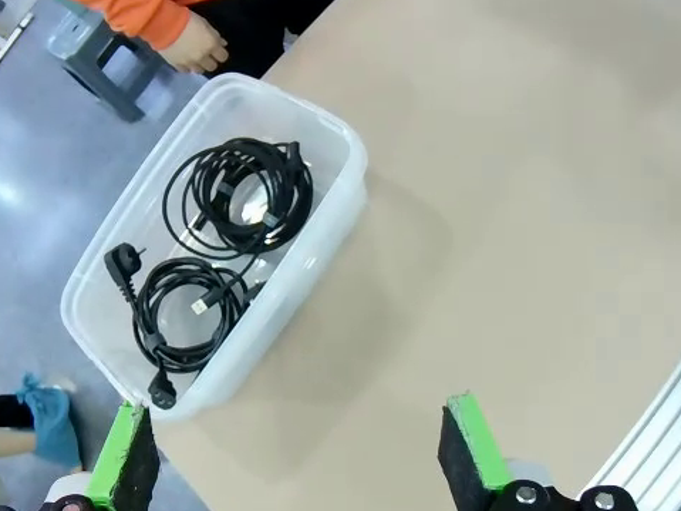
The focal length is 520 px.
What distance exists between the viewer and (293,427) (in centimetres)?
51.8

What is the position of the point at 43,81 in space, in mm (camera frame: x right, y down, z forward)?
(-1496, -910, 2228)

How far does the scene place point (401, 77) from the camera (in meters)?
0.595

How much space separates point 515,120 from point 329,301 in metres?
0.287

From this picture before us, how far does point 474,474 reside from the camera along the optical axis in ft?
0.356

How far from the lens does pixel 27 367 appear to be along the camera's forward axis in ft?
5.822

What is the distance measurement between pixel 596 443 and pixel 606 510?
41.4 centimetres

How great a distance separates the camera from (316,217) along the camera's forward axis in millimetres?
447

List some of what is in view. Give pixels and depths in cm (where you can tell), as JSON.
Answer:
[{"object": "clear plastic bin", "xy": [322, 232]}, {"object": "table", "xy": [528, 184], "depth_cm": 51.8}, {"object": "cables", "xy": [218, 248]}]

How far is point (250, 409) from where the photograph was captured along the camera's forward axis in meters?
0.536

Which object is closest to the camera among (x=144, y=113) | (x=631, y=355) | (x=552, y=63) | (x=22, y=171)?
(x=631, y=355)

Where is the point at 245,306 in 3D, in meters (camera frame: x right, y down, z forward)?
(-0.101, 0.054, 0.539)

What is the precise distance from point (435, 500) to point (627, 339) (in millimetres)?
245

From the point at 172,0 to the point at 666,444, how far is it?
943 mm

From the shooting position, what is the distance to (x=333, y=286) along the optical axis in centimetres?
54.7

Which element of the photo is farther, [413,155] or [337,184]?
[413,155]

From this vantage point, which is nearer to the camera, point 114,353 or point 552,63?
point 114,353

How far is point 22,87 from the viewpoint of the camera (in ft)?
7.504
